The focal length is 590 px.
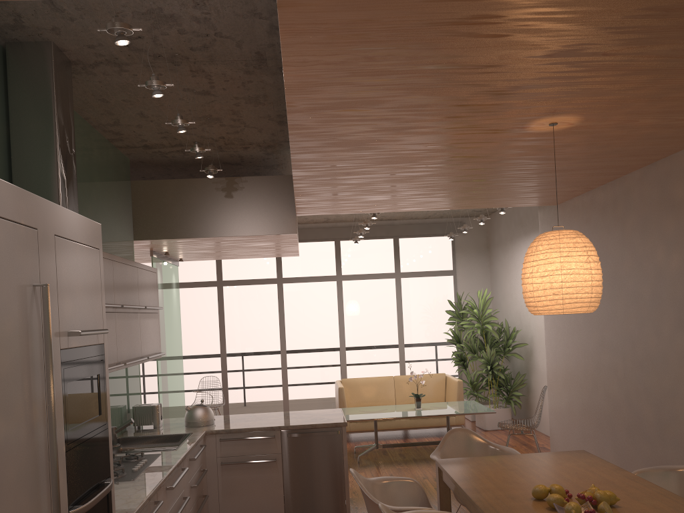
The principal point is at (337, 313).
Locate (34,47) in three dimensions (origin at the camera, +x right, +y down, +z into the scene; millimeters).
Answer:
(-1664, -1460, 3235)

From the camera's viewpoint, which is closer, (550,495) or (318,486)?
(550,495)

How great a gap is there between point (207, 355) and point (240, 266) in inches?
63.5

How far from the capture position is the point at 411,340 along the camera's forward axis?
33.5 ft

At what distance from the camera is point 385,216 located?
382 inches

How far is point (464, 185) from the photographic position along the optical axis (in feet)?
15.4

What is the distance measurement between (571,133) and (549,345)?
324cm

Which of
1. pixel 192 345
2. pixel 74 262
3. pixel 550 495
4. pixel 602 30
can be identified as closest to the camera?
pixel 602 30

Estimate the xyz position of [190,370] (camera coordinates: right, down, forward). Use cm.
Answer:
(-251, 96, 1001)

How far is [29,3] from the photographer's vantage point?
9.37 ft

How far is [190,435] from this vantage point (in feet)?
15.7

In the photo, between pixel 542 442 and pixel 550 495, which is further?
pixel 542 442

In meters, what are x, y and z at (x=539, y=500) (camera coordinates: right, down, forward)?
(1.04, 0.96, 3.03)

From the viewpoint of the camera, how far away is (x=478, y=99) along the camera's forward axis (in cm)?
277

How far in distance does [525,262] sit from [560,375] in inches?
125

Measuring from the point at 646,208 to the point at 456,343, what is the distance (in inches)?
207

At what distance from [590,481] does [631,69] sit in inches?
84.3

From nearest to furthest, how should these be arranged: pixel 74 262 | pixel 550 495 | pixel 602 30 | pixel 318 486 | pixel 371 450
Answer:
pixel 602 30 → pixel 74 262 → pixel 550 495 → pixel 318 486 → pixel 371 450

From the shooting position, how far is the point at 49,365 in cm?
196

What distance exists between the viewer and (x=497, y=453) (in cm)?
460

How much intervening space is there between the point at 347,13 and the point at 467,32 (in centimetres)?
46

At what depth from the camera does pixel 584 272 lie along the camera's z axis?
2999 mm
